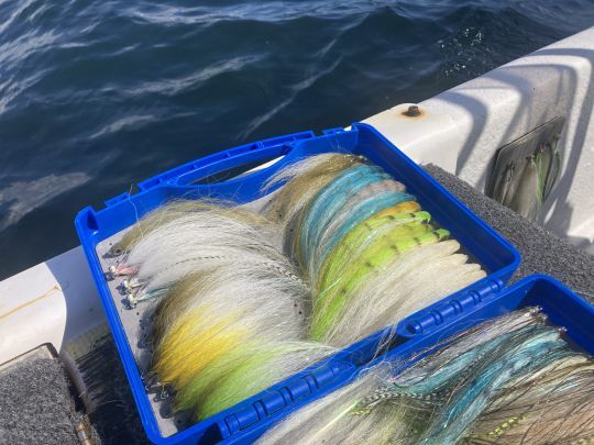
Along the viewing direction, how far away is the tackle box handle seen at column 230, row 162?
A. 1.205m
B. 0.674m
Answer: B
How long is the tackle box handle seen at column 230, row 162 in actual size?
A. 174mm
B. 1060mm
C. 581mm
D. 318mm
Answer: A
